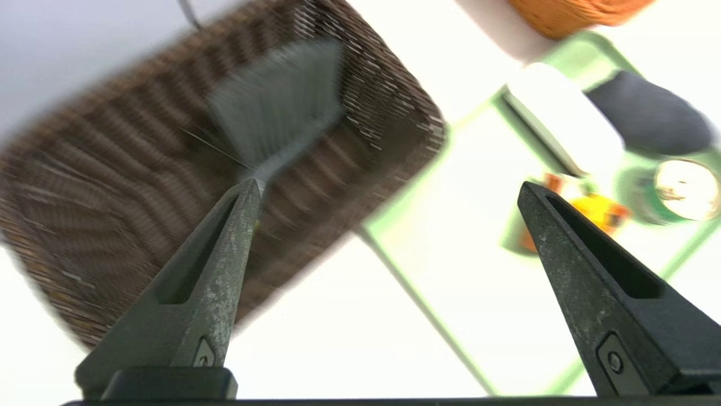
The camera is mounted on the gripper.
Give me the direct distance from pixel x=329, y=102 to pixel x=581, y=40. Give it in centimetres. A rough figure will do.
35 centimeters
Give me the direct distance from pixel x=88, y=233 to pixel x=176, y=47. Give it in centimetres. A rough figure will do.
16 centimeters
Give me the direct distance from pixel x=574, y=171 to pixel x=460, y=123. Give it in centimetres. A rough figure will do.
13 centimeters
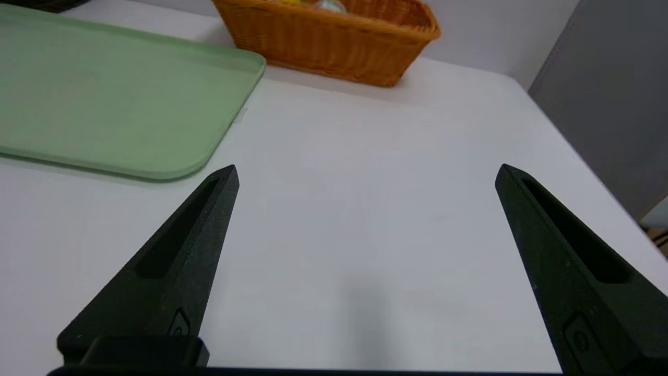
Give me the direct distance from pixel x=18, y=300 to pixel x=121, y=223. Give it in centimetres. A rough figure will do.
6 centimeters
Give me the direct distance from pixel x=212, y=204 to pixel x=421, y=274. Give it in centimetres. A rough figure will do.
17 centimeters
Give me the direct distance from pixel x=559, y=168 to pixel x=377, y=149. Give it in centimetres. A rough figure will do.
21 centimeters
